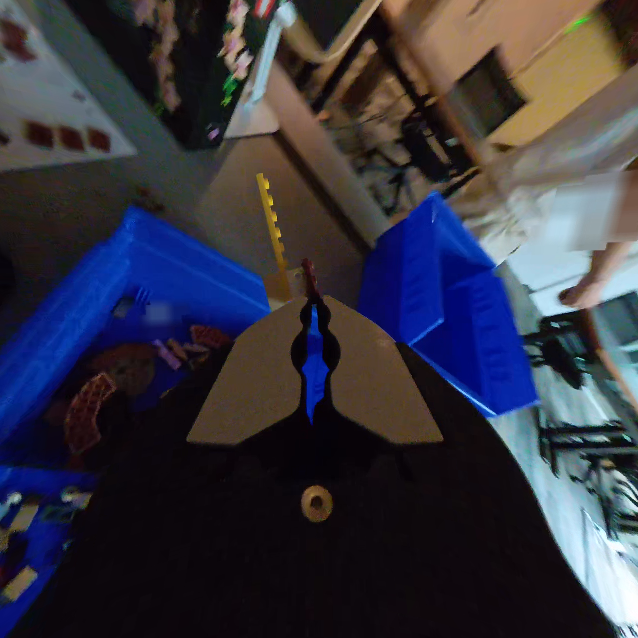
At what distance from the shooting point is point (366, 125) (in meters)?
2.571

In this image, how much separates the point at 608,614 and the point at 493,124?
365.7 centimetres

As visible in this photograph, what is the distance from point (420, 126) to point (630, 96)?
4.777 feet

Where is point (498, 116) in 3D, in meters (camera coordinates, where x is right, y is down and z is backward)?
(1.289, -1.453, -1.924)

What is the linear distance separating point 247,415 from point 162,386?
8.07 inches

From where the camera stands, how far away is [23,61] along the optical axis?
0.870ft

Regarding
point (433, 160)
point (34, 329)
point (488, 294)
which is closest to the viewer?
point (34, 329)

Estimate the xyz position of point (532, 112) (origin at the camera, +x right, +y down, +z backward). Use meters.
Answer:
(3.625, -3.512, -4.545)

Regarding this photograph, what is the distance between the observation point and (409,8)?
5.840ft

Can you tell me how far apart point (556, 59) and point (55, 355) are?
6.934 meters

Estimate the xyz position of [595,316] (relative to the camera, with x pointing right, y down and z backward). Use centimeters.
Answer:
(189.6, -1.5, -183.7)

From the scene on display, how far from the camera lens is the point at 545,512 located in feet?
6.424

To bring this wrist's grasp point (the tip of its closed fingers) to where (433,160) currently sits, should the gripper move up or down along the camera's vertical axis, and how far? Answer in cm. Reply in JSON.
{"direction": "up", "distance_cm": 106.7}

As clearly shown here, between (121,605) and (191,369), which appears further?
(191,369)

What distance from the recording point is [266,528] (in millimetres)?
46

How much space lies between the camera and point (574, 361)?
6.969ft

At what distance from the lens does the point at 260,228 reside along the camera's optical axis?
1.254ft

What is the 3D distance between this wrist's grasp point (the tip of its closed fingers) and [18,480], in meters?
0.214

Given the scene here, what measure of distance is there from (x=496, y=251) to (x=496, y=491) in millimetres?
931

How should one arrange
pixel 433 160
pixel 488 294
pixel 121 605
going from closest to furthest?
pixel 121 605 → pixel 488 294 → pixel 433 160

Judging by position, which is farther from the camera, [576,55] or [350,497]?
[576,55]

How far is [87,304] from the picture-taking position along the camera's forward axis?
0.164m

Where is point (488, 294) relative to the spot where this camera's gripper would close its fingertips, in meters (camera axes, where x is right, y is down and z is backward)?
(0.314, -0.035, -0.350)

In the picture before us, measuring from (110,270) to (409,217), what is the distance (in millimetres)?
425

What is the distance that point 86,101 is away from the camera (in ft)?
0.952

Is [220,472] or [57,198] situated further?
[57,198]

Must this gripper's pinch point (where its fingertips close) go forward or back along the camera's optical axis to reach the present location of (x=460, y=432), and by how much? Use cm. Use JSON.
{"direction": "back", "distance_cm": 7.7}
